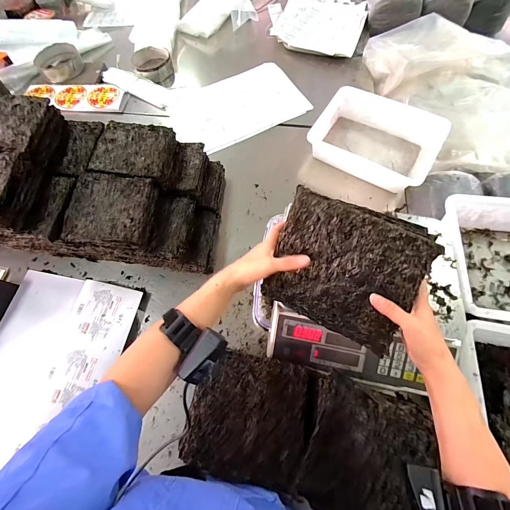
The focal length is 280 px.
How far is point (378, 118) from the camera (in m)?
0.884
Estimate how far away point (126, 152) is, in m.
0.762
